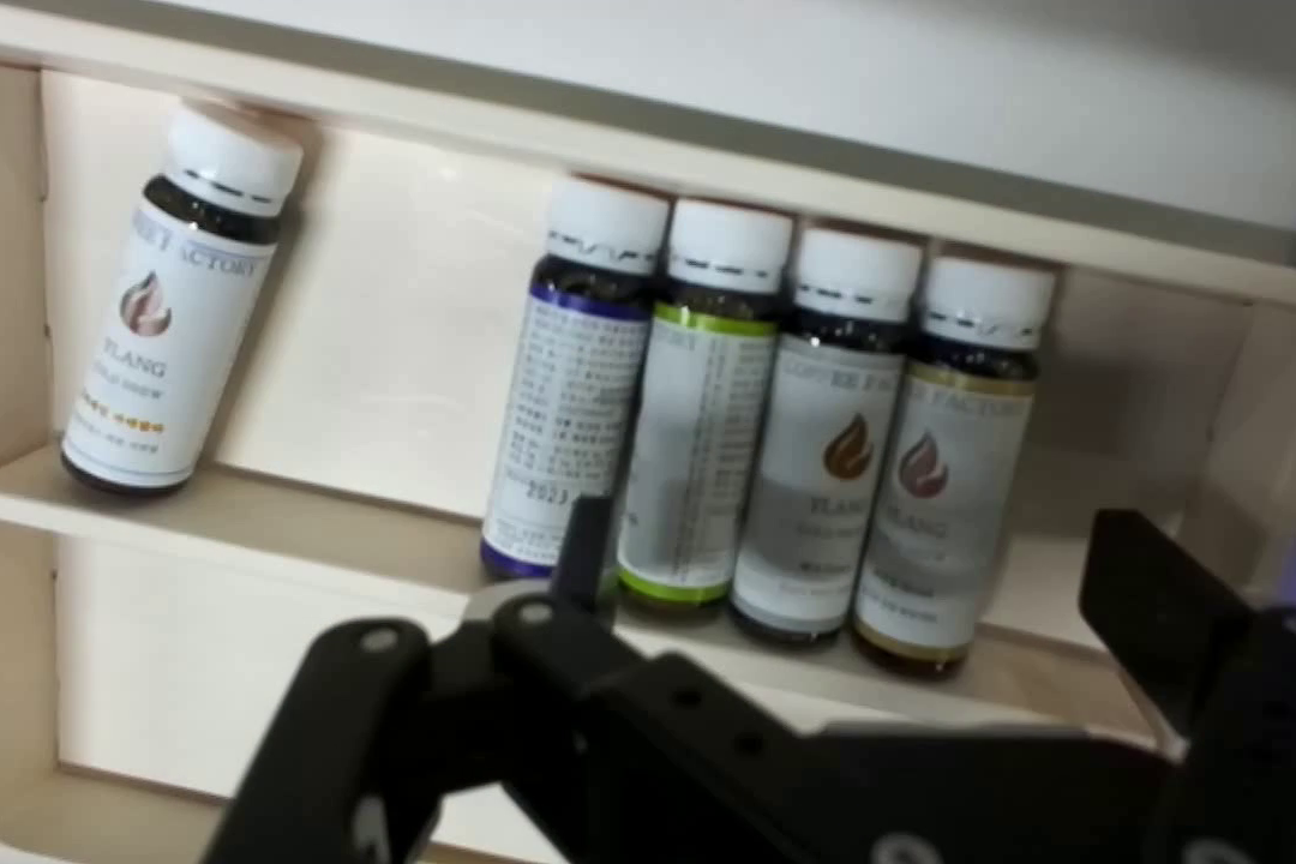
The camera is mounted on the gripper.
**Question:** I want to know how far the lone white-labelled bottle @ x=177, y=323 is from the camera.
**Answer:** 0.171 meters

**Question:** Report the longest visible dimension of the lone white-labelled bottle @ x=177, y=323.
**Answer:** 0.079 meters

